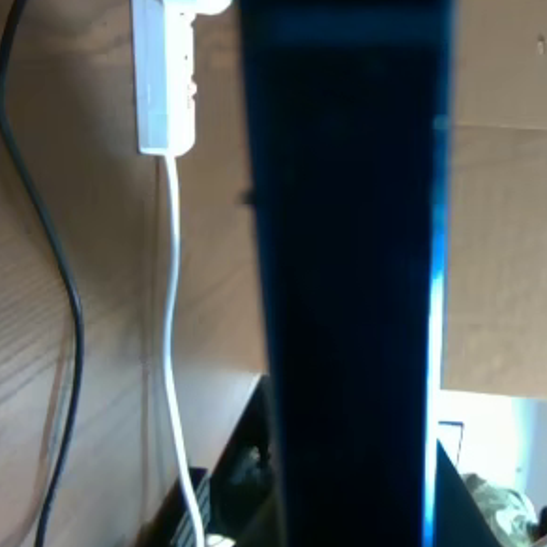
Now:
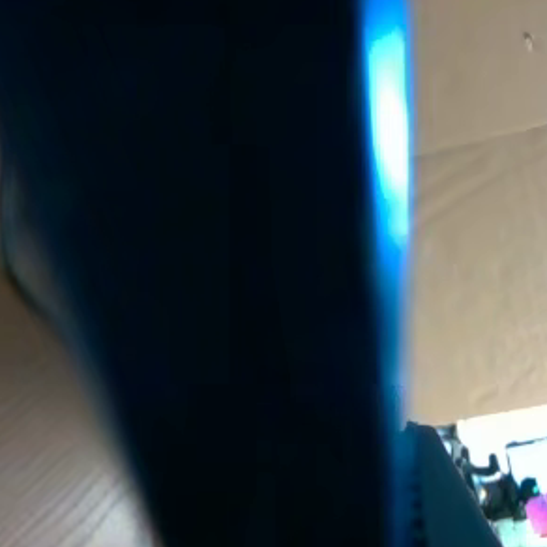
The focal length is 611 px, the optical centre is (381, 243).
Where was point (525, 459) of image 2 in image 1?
hidden
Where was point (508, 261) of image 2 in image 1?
[457, 247]
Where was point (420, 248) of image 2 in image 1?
hidden
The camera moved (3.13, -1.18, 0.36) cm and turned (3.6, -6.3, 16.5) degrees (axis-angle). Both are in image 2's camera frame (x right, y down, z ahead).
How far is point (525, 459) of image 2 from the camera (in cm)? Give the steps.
Match in image 1: hidden, so can't triangulate
Depth by eye ~ 279.4 cm
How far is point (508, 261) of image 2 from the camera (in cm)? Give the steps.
Match in image 1: (457, 247)
Lens distortion: small
With the camera's turn undone = (457, 247) rotated by (-3.6, 6.3, -16.5) degrees = (529, 253)
Parallax in x = 529 - 508 = 21 px
Pixels from centre = 529 - 381 = 148 px
Depth = (focal length * move right - pixels from centre * move ahead) / parallax = (611 * 3.13 - 148 * 0.36) / 21 = (1912.43 - 53.28) / 21 = 1859.15 / 21 = 88.5 cm
